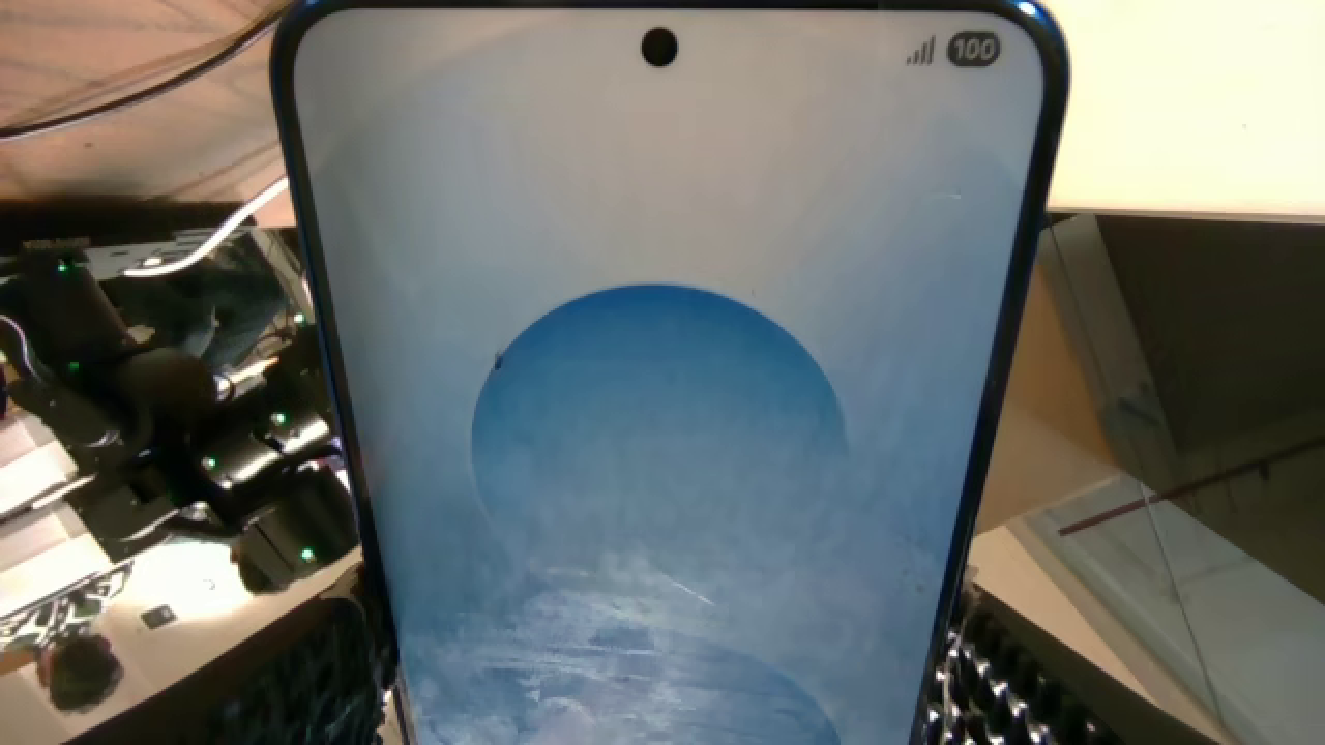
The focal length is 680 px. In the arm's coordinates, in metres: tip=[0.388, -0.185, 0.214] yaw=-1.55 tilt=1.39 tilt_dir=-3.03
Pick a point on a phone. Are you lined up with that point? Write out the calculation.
Phone: at (669, 214)
Spot straight below the gripper: (662, 611)
Gap right in the image ≈ 0.026 m
Gap up in the image ≈ 0.012 m
Image right, in the arm's axes = (cos(yaw), sin(yaw)) = (cos(-1.55), sin(-1.55)) = (0.021, -1.000)
Image up, in the arm's axes = (-sin(yaw), cos(yaw)) = (1.000, 0.021)
Move = gap right × image right + gap up × image up = 0.026 × (0.021, -1.000) + 0.012 × (1.000, 0.021) = (0.013, -0.026) m
Goal = tip + move = (0.388, -0.185) + (0.013, -0.026) = (0.401, -0.211) m
Length of the move = √(0.013² + (-0.026)²) = 0.029 m
Lined up (within 0.02 m)? 0.029 ≥ 0.02, so no
